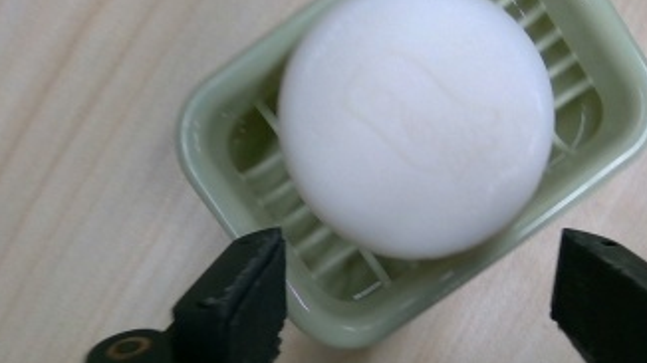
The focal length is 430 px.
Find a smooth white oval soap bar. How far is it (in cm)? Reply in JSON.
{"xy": [415, 102], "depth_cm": 9.7}
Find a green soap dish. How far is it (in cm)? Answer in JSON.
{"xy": [229, 108], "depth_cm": 11.8}
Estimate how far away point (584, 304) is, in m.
0.088
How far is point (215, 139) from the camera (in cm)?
12.1
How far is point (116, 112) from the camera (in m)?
0.142
